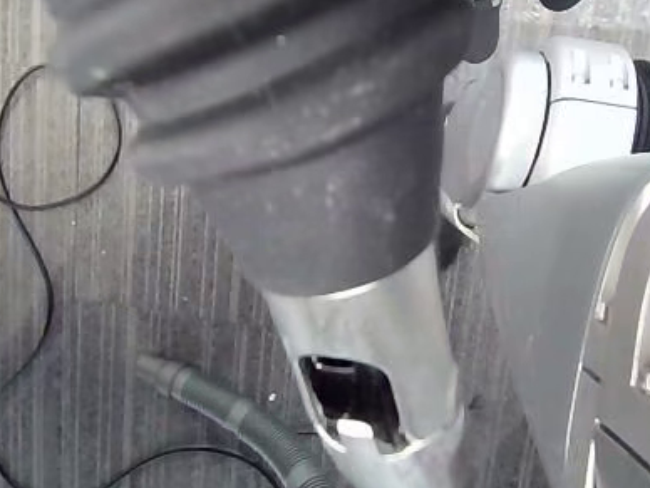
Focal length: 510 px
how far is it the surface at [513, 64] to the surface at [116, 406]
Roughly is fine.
distance from the surface at [513, 64] to the surface at [116, 406] is roughly 0.70 m
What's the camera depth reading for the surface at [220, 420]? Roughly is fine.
The scene depth at the surface at [220, 420] is 0.65 m.
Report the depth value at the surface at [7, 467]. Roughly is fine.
From where the picture was taken, the surface at [7, 467] is about 0.77 m away.
